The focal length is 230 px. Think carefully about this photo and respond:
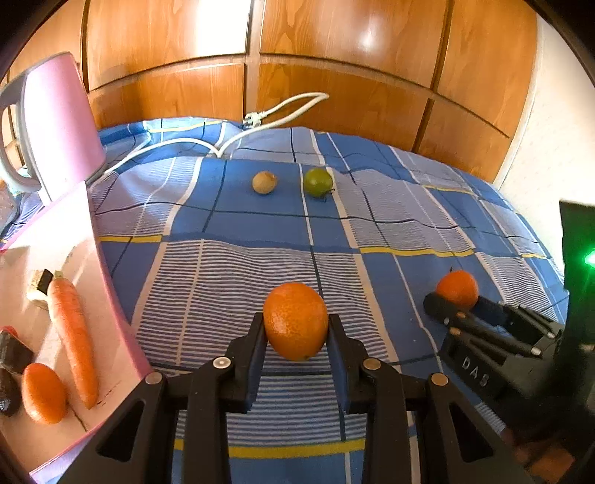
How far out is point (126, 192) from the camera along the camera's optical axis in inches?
8.61

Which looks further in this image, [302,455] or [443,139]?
[443,139]

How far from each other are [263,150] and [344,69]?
9.49 inches

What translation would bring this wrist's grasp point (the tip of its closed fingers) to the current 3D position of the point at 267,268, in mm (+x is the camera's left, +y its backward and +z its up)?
(21, -45, 27)

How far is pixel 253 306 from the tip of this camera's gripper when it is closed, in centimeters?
3.5

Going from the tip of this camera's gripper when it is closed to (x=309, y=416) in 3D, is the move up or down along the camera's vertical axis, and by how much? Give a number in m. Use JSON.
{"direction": "down", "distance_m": 0.052}

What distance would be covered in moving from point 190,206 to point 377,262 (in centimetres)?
19.1

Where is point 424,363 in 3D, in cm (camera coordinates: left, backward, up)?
(-9.0, -12.9, -7.3)

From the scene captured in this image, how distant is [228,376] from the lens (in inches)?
2.84

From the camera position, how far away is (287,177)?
0.881 feet

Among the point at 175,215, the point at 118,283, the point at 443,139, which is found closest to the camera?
the point at 118,283

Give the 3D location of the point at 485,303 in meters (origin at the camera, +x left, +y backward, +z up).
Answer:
(-0.158, -0.138, -0.037)

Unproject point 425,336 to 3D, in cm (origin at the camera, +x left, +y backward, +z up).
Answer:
(-9.9, -14.5, -5.8)

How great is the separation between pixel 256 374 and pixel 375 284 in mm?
128

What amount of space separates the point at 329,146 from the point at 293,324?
34.8 centimetres

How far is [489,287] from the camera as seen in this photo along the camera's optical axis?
185 mm

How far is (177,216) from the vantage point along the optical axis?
0.200 metres

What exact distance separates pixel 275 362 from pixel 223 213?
0.492 ft

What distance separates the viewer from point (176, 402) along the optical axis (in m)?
0.062

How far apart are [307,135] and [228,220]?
0.257m

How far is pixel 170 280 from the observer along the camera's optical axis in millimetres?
154

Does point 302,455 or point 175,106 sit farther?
point 175,106

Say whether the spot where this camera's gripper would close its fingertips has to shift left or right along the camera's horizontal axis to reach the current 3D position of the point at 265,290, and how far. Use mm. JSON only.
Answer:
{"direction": "left", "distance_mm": 21}

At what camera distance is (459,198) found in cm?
32.1

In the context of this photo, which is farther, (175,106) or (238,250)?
(175,106)

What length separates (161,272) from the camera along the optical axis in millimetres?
158

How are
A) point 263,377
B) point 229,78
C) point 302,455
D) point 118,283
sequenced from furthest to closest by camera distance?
point 229,78 → point 118,283 → point 263,377 → point 302,455
